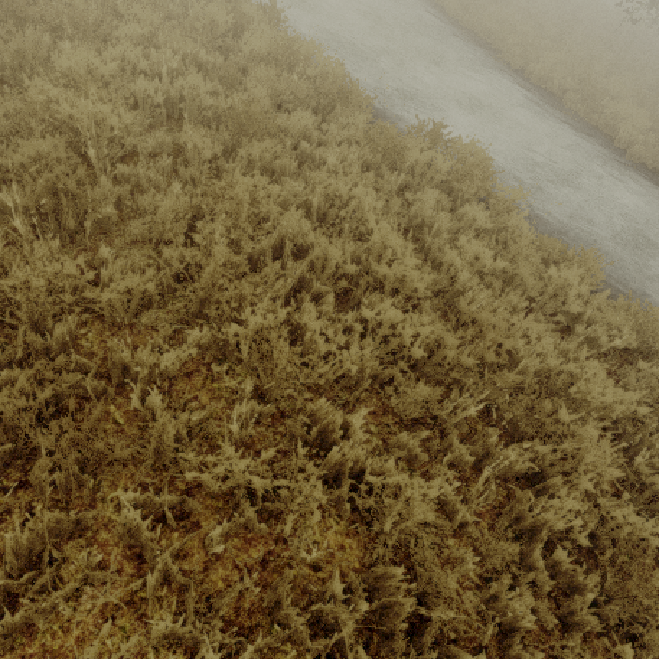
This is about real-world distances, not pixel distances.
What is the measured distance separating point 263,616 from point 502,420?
8.54ft

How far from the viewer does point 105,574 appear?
2.42 meters

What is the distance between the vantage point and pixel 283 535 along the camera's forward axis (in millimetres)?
3076

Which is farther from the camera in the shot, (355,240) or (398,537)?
(355,240)

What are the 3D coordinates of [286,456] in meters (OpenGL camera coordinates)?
(-0.32, -0.91, -3.43)

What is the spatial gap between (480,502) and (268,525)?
170 centimetres

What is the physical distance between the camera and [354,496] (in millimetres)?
3149

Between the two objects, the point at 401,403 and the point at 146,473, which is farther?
the point at 401,403

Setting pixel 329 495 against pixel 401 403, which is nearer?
pixel 329 495

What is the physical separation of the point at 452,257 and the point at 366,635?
3499 millimetres

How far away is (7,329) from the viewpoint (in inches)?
121

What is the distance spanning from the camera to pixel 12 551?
2355 millimetres

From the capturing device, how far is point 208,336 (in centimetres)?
361

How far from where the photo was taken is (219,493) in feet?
10.2

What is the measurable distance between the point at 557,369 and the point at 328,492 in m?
2.61

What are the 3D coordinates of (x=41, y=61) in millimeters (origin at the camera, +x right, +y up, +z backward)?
(-3537, 3294, -5367)

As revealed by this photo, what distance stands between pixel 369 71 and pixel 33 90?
706cm

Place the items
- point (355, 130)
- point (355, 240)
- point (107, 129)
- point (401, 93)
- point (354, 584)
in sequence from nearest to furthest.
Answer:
point (354, 584)
point (107, 129)
point (355, 240)
point (355, 130)
point (401, 93)

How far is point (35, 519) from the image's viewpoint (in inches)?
106

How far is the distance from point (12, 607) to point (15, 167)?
10.4ft

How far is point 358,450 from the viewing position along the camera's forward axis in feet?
10.4

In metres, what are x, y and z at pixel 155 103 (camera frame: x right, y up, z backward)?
(-2.10, 2.73, -5.32)

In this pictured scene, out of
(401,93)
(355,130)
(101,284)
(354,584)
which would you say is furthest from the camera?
(401,93)
